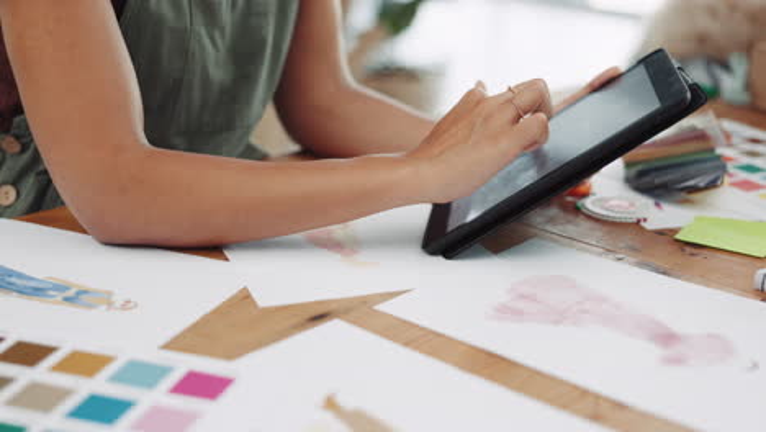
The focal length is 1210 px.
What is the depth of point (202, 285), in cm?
83.6
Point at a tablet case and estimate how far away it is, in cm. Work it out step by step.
Pixel: (554, 189)
Opposite edges: (426, 251), (704, 97)
Apparent span = √((704 − 426)² + (251 − 97)²) = 318 px
Physical span ≈ 23.4 cm
Depth = focal length × physical span / apparent span = 1210 × 23.4 / 318 = 89.0 cm
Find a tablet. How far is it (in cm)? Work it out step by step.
Pixel: (570, 151)
Opposite edges: (426, 249), (684, 76)
Apparent span = √((684 − 426)² + (249 − 76)²) = 311 px
Physical span ≈ 23.1 cm
Depth = focal length × physical span / apparent span = 1210 × 23.1 / 311 = 89.9 cm
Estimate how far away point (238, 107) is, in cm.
113.4
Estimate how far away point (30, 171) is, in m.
1.056
